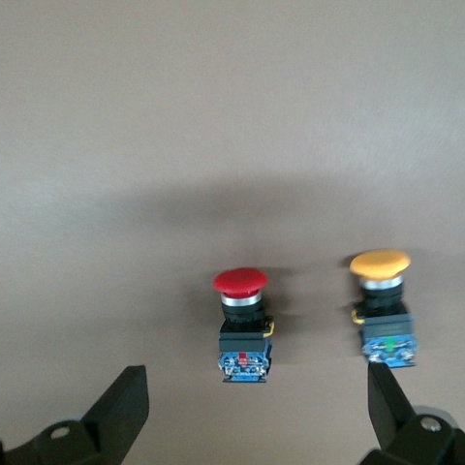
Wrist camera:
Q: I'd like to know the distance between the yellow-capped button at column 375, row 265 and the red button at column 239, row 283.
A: The distance is about 9.1 cm.
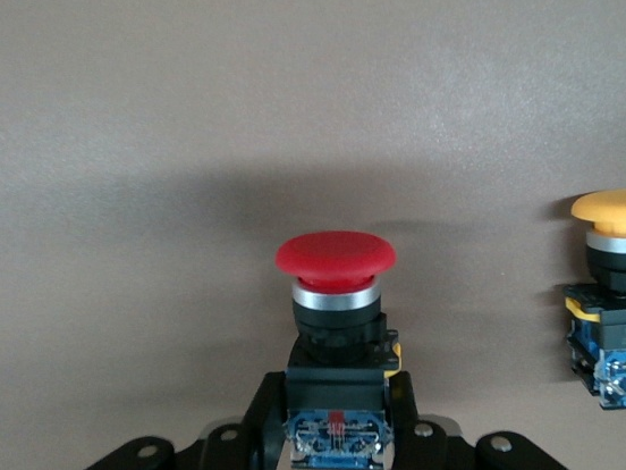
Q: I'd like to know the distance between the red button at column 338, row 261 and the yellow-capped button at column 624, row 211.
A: The distance is about 9.8 cm.
